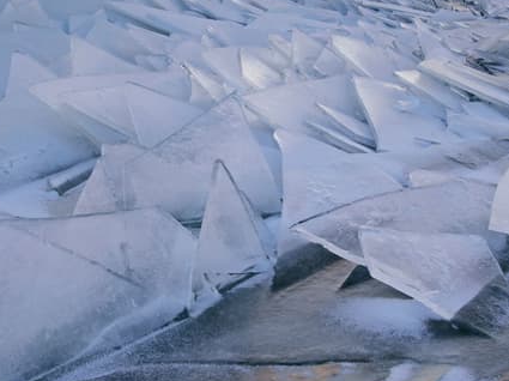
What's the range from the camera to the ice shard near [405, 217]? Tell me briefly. It's 5.8 feet away.
